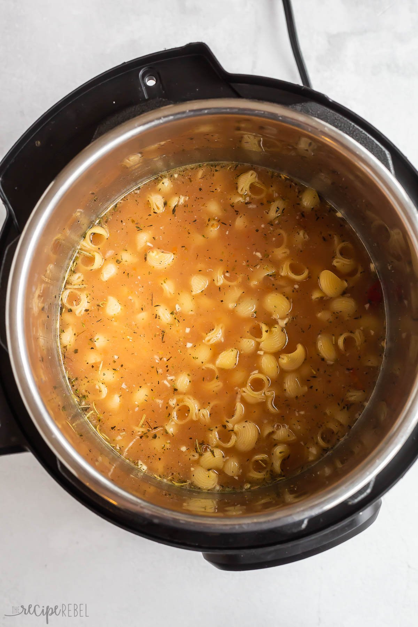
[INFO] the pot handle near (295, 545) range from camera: 38.5 cm
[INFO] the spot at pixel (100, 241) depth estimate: 43.4 cm
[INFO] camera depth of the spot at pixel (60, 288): 42.8 cm
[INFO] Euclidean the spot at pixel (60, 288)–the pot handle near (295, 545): 21.9 cm
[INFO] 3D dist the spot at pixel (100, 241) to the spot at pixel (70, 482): 15.6 cm
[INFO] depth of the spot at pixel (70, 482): 38.3 cm
